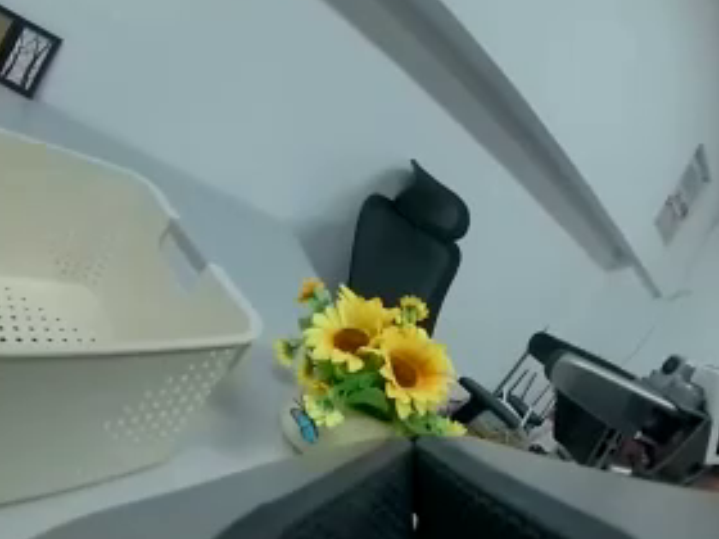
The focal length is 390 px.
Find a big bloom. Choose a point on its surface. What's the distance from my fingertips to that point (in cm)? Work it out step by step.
Where the fingertips would meet: at (439, 433), depth ≈ 11.0 cm
Big bloom: at (412, 360), depth ≈ 36.6 cm
Ahead = object depth - fingertip depth = 36.6 - 11.0 = 25.6 cm
Right of the fingertips ≈ -0.9 cm
Down from the fingertips ≈ 4.8 cm
Straight-line distance = √(ahead² + right² + down²) = √(25.6² + (-0.9)² + 4.8²) = 26.1 cm
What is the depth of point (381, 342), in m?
0.34
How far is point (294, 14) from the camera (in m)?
0.83
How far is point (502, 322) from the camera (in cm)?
175.4
